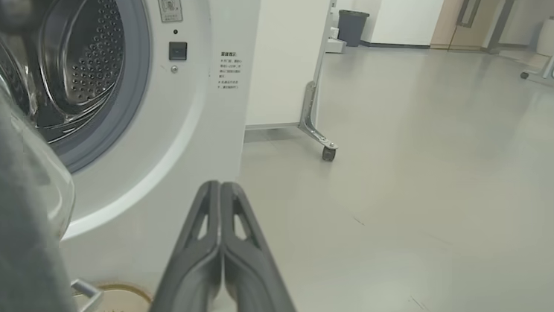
Could you estimate how far the spot at pixel <539, 202> is from the camera (mm)?
Answer: 1278 mm
Distance of the spot at pixel <133, 66> from the lens (mm)?
Answer: 398 mm
Where along the depth axis is the spot at pixel <124, 132>, counting from the camera (mm)?
Answer: 431 mm
When you look at this photo, can you tell me which of the two, the spot at pixel <132, 19> or the spot at pixel <357, 147>, is positioned farther away from the camera that took it?
Answer: the spot at pixel <357, 147>
how far away is the spot at pixel <118, 110> from the camera in this shot
[mm]
Answer: 411 mm
the depth at the spot at pixel <398, 214> (mm)?
Answer: 1060 mm
